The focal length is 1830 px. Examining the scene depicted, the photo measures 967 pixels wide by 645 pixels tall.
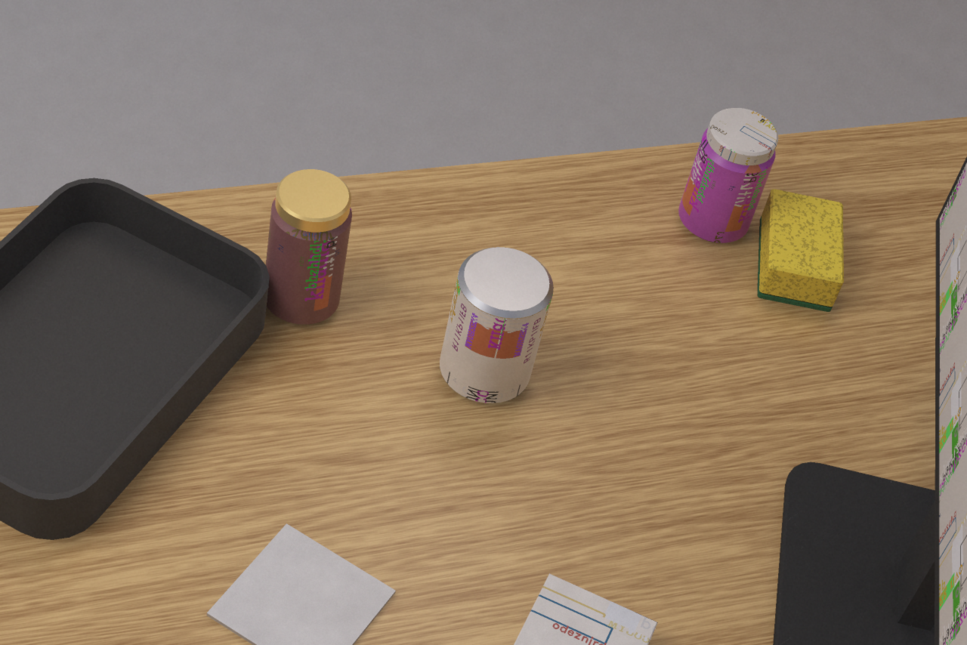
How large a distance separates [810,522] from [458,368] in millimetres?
297

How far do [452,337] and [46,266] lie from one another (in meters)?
0.336

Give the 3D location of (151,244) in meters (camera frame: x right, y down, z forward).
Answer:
(-0.273, -0.064, 1.509)

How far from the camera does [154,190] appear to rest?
8.061 feet

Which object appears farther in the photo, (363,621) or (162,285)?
(162,285)

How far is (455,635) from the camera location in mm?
1308

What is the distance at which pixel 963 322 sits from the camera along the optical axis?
1.340 metres

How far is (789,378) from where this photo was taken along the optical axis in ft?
5.005

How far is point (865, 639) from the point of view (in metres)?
1.349

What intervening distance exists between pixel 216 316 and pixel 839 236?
1.779 ft

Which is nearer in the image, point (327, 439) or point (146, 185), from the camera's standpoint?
point (327, 439)

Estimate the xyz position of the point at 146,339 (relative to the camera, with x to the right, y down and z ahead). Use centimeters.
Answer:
(-26.5, 1.3, 144.1)

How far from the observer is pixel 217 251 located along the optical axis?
147.3cm

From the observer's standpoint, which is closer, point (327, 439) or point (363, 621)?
point (363, 621)

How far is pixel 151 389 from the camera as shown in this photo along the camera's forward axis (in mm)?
1409

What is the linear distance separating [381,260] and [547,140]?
44.87 inches

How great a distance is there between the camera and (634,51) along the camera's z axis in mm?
2816

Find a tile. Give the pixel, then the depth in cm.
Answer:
[301,596], 130.5 cm
